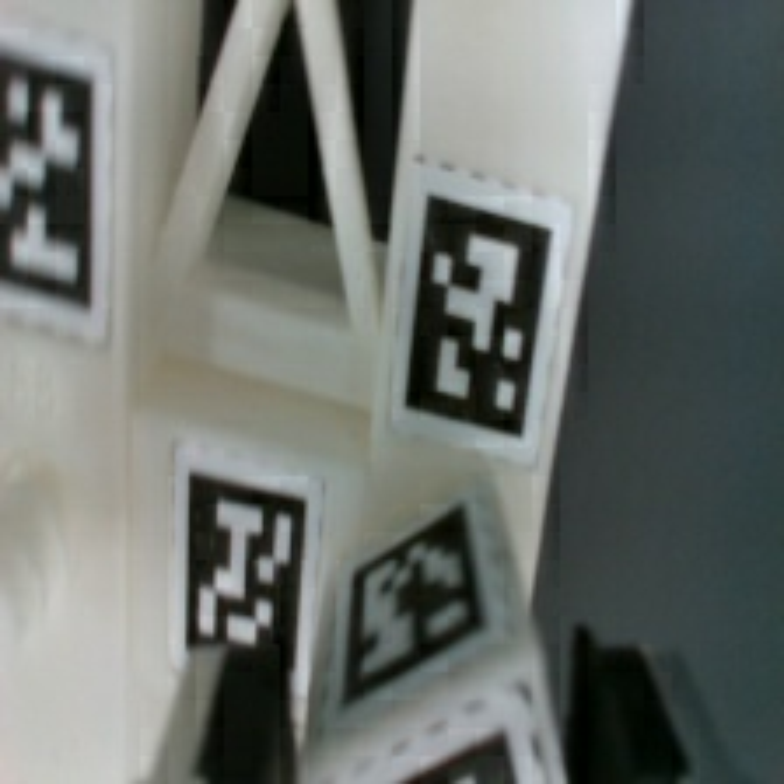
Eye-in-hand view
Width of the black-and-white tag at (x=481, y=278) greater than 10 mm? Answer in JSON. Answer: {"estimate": true}
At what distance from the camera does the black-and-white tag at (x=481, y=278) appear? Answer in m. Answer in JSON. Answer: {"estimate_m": 0.095}
